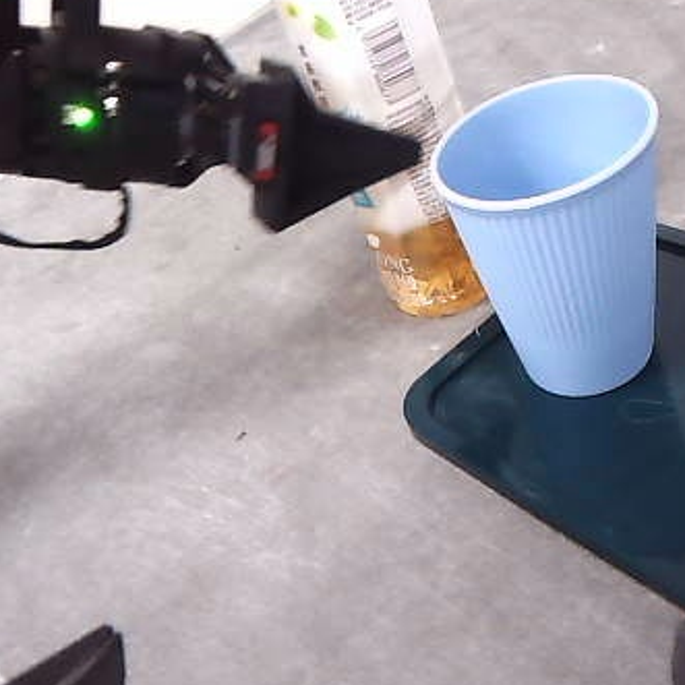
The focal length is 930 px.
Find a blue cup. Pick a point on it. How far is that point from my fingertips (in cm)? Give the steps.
Where the fingertips would meet: at (404, 653), depth: about 12.3 cm
Blue cup: at (543, 174), depth: about 37.8 cm
Forward = object depth - fingertip depth = 37.8 - 12.3 = 25.5 cm
Right of the fingertips: about 5.8 cm
Down from the fingertips: about -13.3 cm
Distance = sqrt(forward^2 + right^2 + down^2) = sqrt(25.5^2 + 5.8^2 + (-13.3)^2) = 29.3 cm
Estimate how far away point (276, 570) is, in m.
0.387
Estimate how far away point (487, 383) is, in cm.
41.9
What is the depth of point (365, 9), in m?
0.364
